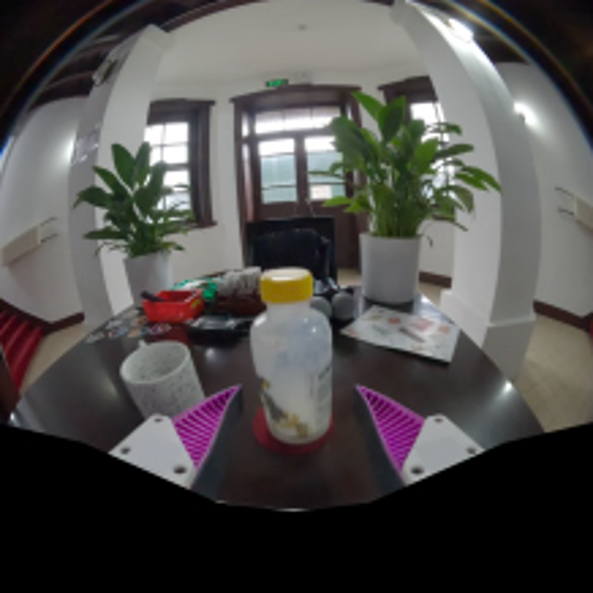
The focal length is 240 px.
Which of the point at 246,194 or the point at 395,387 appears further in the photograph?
the point at 246,194

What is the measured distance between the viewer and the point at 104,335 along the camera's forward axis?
414 millimetres

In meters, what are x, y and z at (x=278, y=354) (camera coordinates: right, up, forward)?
(-0.012, -0.041, 0.164)

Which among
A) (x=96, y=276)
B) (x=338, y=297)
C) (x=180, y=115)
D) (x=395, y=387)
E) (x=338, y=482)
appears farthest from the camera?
(x=180, y=115)

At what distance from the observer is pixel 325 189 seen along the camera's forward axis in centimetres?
359.2

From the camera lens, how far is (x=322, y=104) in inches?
112.19

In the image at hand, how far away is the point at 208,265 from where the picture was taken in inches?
138.87

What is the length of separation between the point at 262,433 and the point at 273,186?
3.87m

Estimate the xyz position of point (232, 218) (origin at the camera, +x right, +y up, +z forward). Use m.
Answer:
(-0.981, 1.193, 3.445)

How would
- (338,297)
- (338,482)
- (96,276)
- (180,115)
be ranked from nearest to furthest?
(338,482), (338,297), (96,276), (180,115)

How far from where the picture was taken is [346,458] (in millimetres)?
181

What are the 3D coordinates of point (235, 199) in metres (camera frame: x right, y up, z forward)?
(-0.920, 1.457, 3.308)

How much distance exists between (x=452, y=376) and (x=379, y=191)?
384 mm

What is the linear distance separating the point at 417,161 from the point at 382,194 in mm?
131

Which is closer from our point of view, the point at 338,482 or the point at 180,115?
the point at 338,482

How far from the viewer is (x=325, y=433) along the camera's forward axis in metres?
0.21

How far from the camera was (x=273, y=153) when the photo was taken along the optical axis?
3.29 meters

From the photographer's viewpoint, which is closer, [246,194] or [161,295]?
[161,295]

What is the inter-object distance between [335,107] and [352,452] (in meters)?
4.18

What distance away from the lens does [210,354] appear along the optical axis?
361mm

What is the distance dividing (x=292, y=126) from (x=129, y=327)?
149.75 inches

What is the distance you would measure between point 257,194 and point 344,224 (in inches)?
59.59

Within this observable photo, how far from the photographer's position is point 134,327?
45.8 cm
